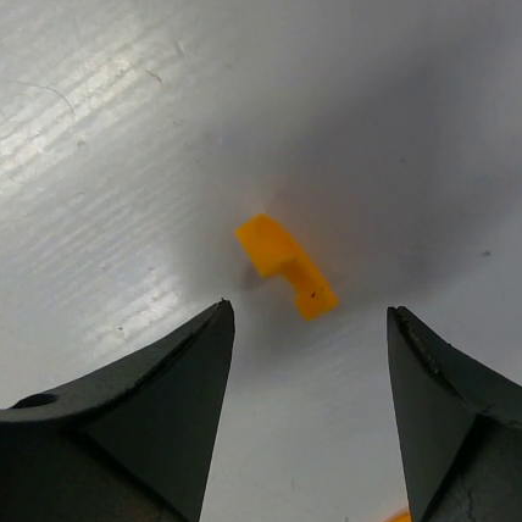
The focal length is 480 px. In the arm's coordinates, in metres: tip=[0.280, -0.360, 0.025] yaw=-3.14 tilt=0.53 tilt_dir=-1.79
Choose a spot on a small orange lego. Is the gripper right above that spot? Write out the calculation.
Small orange lego: pixel (287, 265)
Spot straight below the gripper: (305, 293)
Error right in the picture ≈ -0.006 m
Error up in the picture ≈ 0.011 m
Picture right, in the arm's axes = (cos(yaw), sin(yaw)) = (cos(-3.14), sin(-3.14)) = (-1.000, -0.002)
Picture up, in the arm's axes = (-sin(yaw), cos(yaw)) = (0.002, -1.000)
Move = error right × picture right + error up × picture up = -0.006 × (-1.000, -0.002) + 0.011 × (0.002, -1.000) = (0.006, -0.011) m
Goal = tip + move = (0.280, -0.360) + (0.006, -0.011) = (0.286, -0.371) m
Distance to move = √(0.006² + (-0.011)²) = 0.013 m
Lined up (within 0.02 m)? 0.013 < 0.02, so yes
